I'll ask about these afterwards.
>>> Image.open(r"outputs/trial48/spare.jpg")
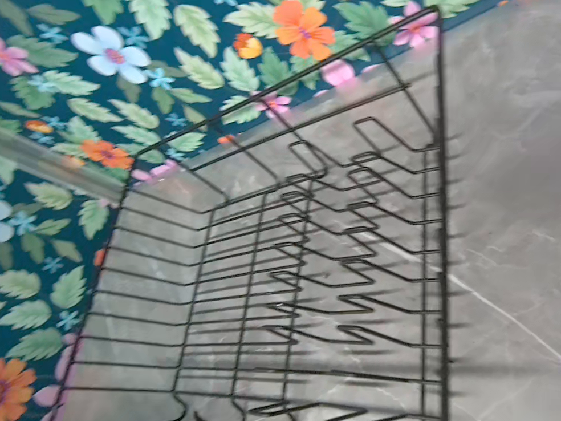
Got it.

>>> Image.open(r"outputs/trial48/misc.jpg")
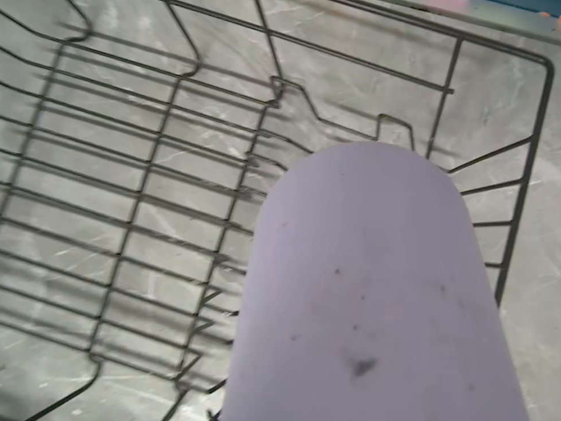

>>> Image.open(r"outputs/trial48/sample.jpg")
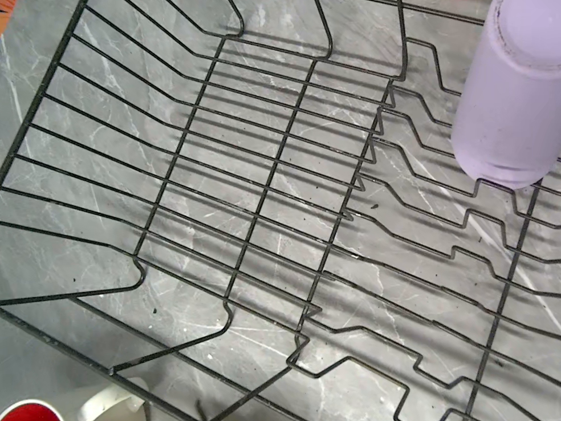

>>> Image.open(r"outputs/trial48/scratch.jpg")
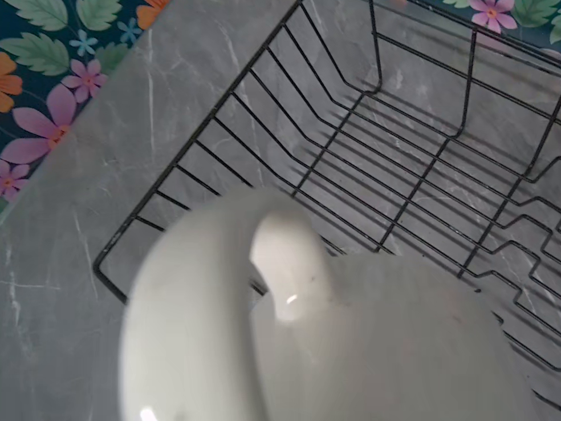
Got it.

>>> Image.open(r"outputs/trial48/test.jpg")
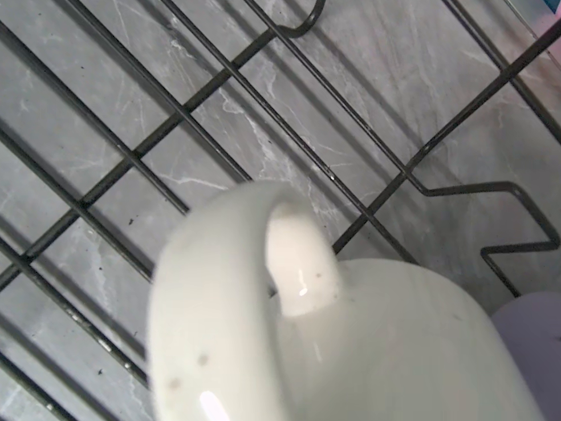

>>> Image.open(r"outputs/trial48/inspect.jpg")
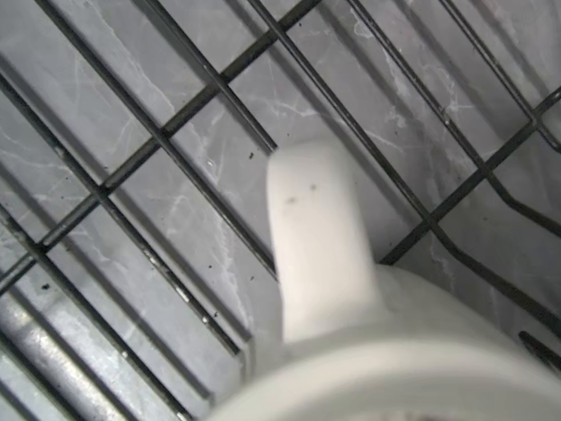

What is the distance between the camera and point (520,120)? 13.6 cm
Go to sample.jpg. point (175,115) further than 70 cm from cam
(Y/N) N
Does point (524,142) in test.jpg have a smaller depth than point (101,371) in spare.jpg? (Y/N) Y
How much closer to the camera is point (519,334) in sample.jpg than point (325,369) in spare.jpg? 10.5 cm
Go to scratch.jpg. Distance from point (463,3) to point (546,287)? 32.5 cm
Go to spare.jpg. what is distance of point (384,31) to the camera 31.5 cm
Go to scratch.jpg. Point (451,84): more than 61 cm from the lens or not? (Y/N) N
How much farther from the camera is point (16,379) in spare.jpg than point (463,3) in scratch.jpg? 35.2 cm
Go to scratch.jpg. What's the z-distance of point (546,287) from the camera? 29.8 cm
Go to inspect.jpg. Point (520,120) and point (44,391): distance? 20.1 cm
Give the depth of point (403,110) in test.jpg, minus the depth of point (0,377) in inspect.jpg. 2.6 cm
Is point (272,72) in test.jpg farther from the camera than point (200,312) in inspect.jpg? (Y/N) Y
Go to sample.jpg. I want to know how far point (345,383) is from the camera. 32.1 cm
